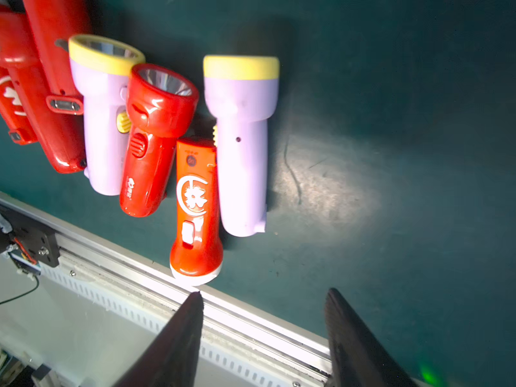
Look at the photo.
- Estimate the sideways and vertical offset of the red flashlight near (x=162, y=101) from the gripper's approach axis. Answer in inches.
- Shift 2.6 inches to the left and 2.8 inches up.
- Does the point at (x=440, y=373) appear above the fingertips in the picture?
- No.
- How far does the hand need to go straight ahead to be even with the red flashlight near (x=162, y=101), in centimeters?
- 8.7 centimeters ahead.
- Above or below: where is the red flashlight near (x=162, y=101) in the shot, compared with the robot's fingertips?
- In the shot, the red flashlight near (x=162, y=101) is above the robot's fingertips.
